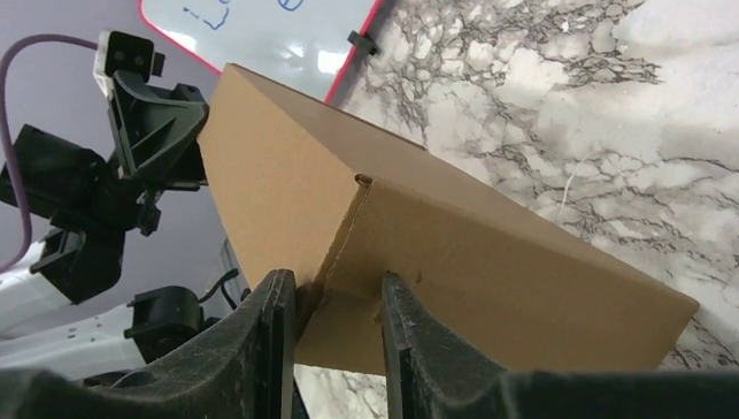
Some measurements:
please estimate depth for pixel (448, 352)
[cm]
8.3 cm from the camera.
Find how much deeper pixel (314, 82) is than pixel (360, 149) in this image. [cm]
About 40.2 cm further away.
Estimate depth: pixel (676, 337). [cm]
It's 22.6 cm away.
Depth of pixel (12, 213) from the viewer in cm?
Around 73.2 cm.
